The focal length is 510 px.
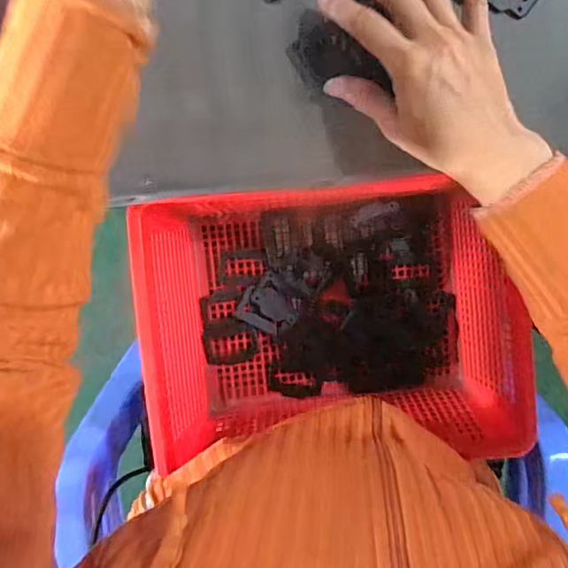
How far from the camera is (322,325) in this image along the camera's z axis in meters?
0.50

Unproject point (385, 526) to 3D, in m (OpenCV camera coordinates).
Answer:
(0.046, 0.106, 0.239)

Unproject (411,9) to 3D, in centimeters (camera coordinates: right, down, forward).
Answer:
(7.6, -16.4, 27.9)

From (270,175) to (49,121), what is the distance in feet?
0.54

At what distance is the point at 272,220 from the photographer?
19.00 inches

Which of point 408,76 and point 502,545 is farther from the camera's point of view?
point 408,76

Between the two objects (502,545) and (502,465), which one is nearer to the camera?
(502,545)

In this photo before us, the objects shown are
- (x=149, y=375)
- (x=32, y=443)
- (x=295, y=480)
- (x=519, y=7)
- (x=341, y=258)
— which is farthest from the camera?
(x=341, y=258)

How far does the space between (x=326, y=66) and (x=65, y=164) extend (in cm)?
17.9

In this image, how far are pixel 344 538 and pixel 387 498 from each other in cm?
3.2

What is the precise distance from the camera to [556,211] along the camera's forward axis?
0.905ft

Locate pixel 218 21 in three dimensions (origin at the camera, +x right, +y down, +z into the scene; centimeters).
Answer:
(-4.3, -17.8, 32.4)

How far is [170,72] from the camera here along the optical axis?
0.33m

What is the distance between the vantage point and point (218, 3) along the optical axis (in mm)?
321

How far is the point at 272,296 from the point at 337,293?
0.206 ft

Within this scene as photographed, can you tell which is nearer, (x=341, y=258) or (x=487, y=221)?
(x=487, y=221)

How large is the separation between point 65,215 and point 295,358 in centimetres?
30.3

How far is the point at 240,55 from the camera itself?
1.086 ft

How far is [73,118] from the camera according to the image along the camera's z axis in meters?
0.23

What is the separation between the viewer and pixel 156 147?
33.8cm

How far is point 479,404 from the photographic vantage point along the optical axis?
463 millimetres

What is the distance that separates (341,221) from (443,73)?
0.723ft

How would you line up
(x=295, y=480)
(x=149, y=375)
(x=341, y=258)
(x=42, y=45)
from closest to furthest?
(x=42, y=45) < (x=295, y=480) < (x=149, y=375) < (x=341, y=258)
